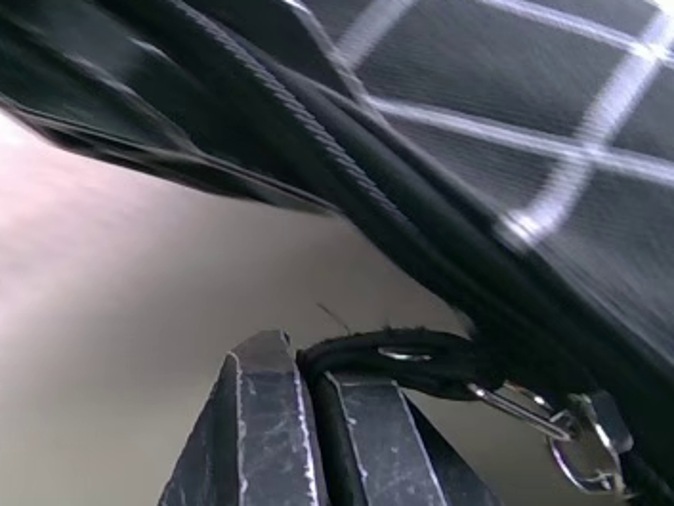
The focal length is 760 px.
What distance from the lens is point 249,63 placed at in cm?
9.0

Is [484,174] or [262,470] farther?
[484,174]

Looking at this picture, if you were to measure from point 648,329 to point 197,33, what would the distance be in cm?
6.1

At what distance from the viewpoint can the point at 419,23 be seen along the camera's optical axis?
0.119 metres

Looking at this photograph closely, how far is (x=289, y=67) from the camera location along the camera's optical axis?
0.303ft

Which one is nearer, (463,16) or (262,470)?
(262,470)

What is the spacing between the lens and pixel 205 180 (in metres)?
0.105

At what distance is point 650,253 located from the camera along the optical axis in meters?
0.095

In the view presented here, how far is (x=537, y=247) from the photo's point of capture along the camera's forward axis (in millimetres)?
84

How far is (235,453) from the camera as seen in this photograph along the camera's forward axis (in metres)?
0.067

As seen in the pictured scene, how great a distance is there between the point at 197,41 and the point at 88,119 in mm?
18

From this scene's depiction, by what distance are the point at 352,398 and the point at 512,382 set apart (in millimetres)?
19

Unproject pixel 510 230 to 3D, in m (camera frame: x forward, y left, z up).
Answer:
(0.084, -0.018, 0.002)

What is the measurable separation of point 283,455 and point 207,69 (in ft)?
0.164

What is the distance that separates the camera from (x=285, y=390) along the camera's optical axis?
7.6cm

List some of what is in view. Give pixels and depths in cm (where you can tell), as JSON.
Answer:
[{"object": "zipper pull strap", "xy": [407, 354], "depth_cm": 9.1}, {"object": "small metal ring", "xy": [575, 438]}]

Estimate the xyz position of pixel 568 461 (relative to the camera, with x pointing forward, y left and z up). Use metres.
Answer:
(0.084, -0.025, -0.023)
